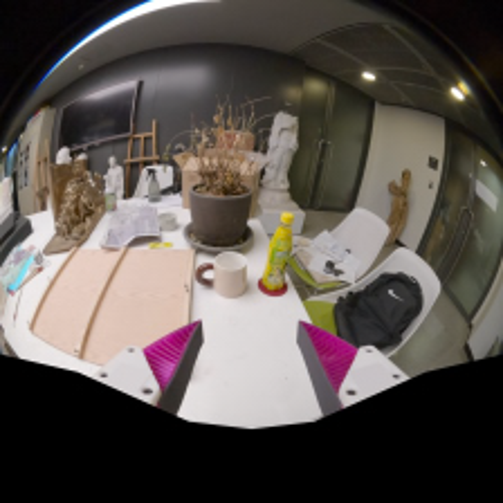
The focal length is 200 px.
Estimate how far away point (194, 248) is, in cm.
68.1
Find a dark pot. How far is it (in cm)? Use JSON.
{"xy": [216, 221], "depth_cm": 63.1}
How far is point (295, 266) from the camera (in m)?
1.20
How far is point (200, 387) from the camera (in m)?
0.30
